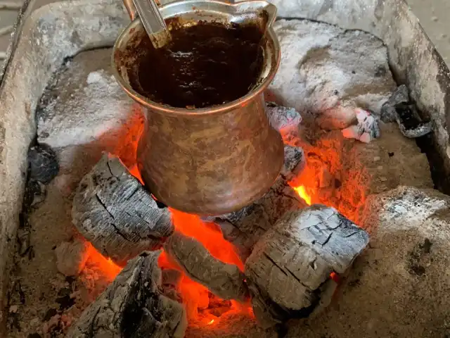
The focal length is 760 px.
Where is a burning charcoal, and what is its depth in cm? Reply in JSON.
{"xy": [300, 263], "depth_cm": 36.5}
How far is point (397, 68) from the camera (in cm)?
43.7
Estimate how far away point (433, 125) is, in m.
0.406
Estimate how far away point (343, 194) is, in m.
0.419
